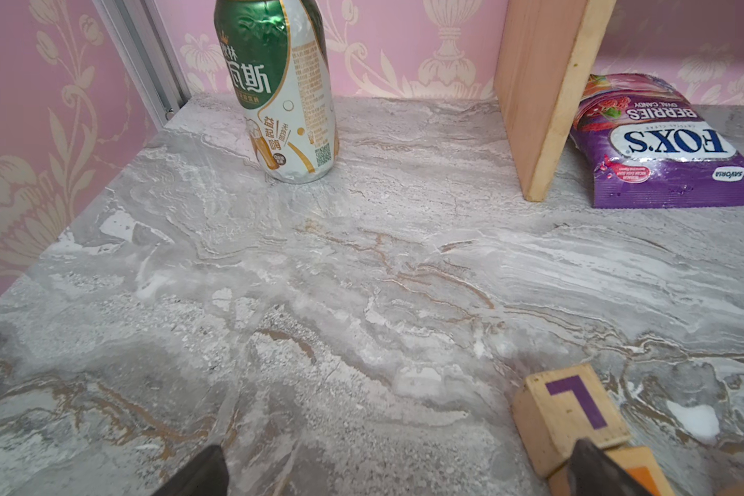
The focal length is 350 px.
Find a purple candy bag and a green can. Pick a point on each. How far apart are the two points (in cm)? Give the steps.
Purple candy bag: pixel (659, 143), depth ≈ 25.9 cm
Green can: pixel (278, 78), depth ≈ 21.5 cm
Gap in the image plane ≈ 26.9 cm
Depth gap = 25.9 - 21.5 = 4.4 cm
Straight-line distance = sqrt(gap in the image plane^2 + depth gap^2) = sqrt(26.9^2 + 4.4^2) = 27.3 cm
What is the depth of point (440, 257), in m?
0.227
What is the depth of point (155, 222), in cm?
24.8
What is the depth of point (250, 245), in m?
0.234
